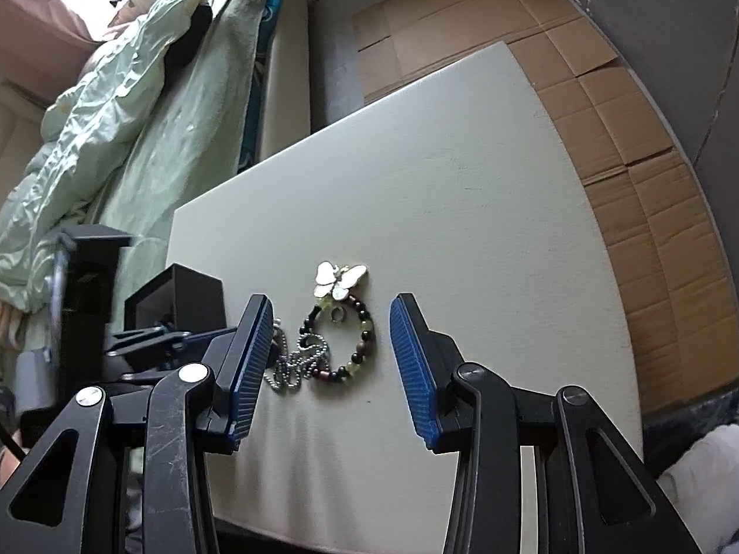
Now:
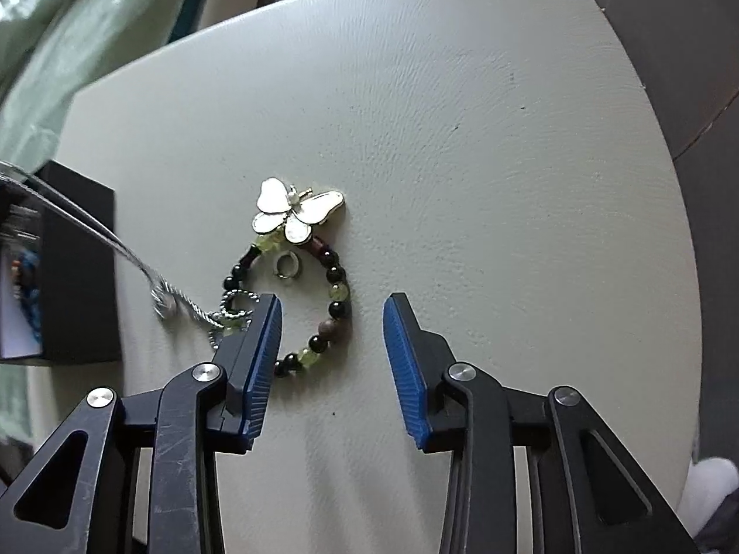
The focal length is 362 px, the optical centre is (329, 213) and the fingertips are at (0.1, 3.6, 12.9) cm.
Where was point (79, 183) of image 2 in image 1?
[197, 278]
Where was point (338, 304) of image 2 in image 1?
[367, 333]
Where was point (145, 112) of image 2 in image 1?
[235, 224]
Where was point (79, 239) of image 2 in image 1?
[201, 316]
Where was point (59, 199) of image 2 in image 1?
[184, 291]
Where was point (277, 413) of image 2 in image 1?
[319, 419]
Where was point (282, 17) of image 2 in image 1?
[318, 145]
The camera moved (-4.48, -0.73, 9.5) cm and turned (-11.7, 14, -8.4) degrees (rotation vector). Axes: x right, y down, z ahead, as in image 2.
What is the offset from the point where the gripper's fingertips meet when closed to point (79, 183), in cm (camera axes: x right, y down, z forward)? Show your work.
Same point in image 1: (197, 278)
Lens distortion: too large to triangulate
Estimated depth ≈ 18.6 cm
Right of the camera ≈ -15.6 cm
Down from the camera ≈ -1.9 cm
From the fingertips = (right, down, depth) - fingertips = (-15.6, -1.9, 18.6) - (0.1, 3.6, 12.9) = (-15.7, -5.5, 5.7) cm
Is that point where the fingertips would close? no
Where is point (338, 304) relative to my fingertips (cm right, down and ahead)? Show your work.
Same point in image 1: (367, 333)
Lens distortion: small
Corrected for the turn = (367, 333) rotated by (11.7, -14, 8.4) degrees = (266, 253)
Shift in x = 266 - 338 = -72 px
Pixels from centre = 266 - 329 = -63 px
Depth = (focal length * move right - pixels from centre * move ahead) / shift = (362 * (-4.48) - (-63) * 9.5) / (-72) = (-1621.76 - (-598.5)) / (-72) = -1023.26 / (-72) = 14.2 cm
Right of the camera = (x - centre x) * depth / focal length = (338 - 329) * 14.2 / 362 = 0.4 cm
Down from the camera = (y - centre y) * depth / focal length = (304 - 213) * 14.2 / 362 = 3.6 cm
From the fingertips = (right, down, depth) - fingertips = (0.4, 3.6, 14.2) - (0.1, 3.6, 12.9) = (0.3, 0.0, 1.3) cm
Is that point where the fingertips would close? maybe
